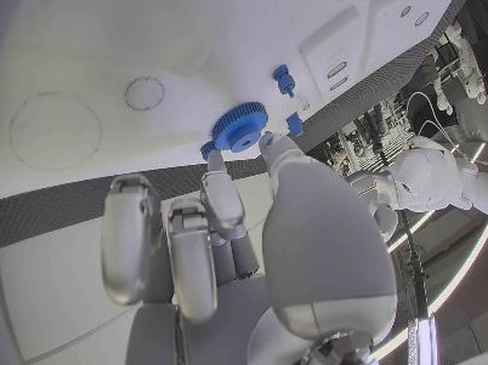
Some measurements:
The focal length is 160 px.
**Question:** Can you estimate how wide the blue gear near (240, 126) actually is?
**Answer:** I'd estimate 5.7 cm.

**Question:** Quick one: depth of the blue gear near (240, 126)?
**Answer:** Maybe 15.8 cm.

